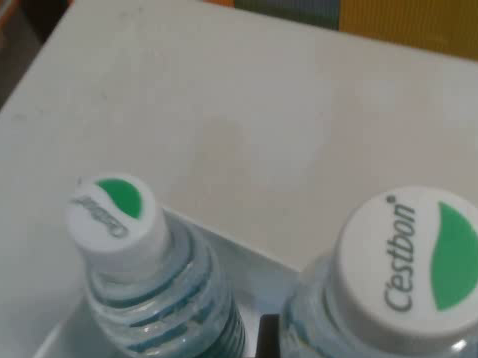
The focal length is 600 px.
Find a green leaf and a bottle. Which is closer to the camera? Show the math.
Green leaf: at (125, 195), depth ≈ 21.1 cm
Bottle: at (158, 292), depth ≈ 23.3 cm
Comparison: 21.1 < 23.3
Answer: green leaf
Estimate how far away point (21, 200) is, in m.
0.439
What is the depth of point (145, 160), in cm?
44.8
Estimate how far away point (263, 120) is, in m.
0.458
